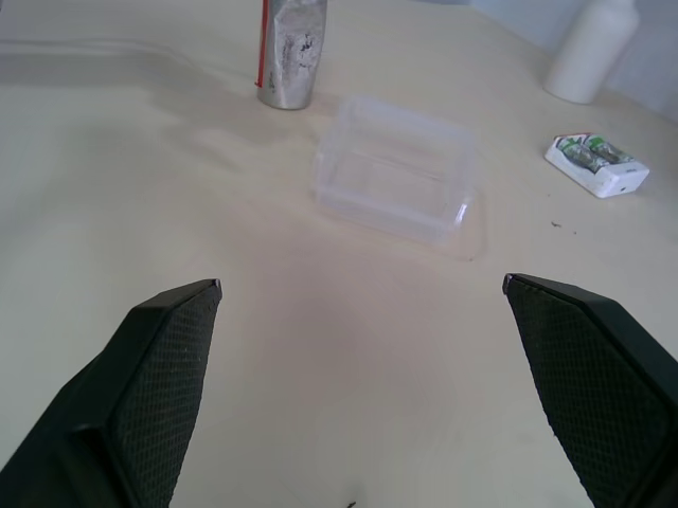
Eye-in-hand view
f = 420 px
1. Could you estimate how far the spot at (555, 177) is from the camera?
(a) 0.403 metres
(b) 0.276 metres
a
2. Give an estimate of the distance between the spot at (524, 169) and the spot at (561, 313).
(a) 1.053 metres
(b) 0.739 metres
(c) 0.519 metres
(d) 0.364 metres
d
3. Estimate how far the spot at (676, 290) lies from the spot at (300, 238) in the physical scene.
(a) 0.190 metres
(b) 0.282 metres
b
